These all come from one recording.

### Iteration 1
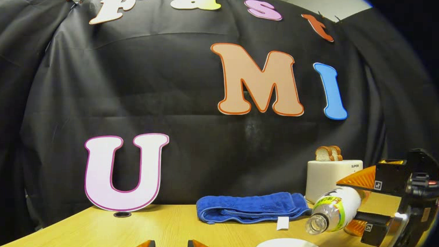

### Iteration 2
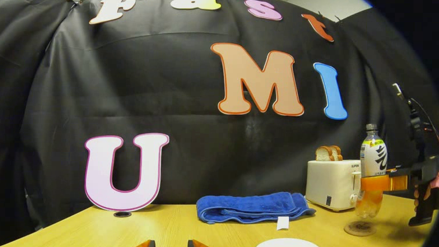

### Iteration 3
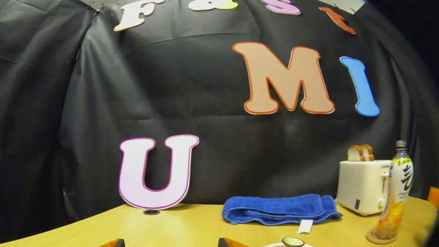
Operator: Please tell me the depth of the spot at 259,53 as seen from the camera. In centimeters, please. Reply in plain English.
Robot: About 66.4 cm from the camera.
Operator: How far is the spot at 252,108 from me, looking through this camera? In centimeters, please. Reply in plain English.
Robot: Roughly 63.8 cm.
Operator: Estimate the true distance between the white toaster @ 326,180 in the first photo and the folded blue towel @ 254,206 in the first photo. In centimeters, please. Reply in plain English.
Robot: Looks like 26.2 cm.
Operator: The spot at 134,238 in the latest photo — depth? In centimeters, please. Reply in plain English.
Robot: Close to 27.9 cm.
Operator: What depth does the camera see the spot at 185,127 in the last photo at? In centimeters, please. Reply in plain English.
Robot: Approximately 66.5 cm.
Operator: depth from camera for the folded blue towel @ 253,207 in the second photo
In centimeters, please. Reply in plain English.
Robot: Estimated at 47.0 cm.
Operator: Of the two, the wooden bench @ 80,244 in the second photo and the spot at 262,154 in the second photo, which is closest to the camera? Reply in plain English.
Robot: Looks like the wooden bench @ 80,244 in the second photo.
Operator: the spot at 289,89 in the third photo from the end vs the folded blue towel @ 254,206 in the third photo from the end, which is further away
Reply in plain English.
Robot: The more distant is the spot at 289,89 in the third photo from the end.
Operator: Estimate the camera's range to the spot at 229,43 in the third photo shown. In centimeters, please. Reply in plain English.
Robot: Looks like 69.4 cm.
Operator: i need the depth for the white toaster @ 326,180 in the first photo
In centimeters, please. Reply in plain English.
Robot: That's 50.4 cm.
